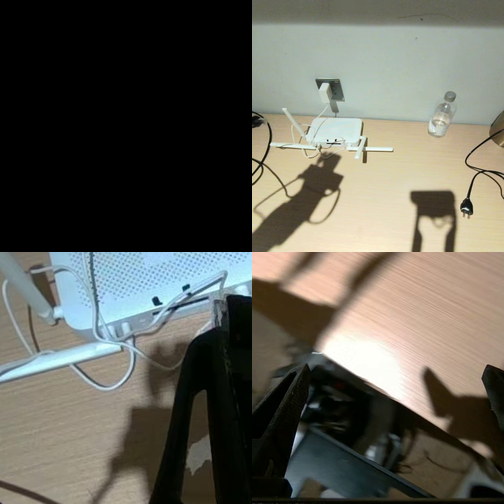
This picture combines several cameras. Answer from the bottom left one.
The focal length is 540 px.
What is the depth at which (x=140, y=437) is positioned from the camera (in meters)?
0.482

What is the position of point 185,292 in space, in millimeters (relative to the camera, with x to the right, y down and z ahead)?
(55, -78, 487)

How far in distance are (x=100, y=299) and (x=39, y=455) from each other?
0.150 meters

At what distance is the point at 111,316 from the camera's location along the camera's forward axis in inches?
19.39

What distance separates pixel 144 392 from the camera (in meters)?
0.495

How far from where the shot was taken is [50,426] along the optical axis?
19.66 inches

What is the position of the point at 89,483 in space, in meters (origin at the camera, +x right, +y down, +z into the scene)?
(-0.031, 0.092, 0.476)

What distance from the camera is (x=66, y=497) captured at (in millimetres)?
475

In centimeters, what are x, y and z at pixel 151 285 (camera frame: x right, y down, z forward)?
(2.4, -8.5, 49.7)

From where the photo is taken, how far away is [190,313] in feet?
1.656

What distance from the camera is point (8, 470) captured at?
492 mm

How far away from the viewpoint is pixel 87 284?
509mm

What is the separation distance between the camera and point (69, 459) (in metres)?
0.486

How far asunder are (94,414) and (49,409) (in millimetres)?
42

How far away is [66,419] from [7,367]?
0.069m

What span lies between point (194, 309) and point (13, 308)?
0.180 meters
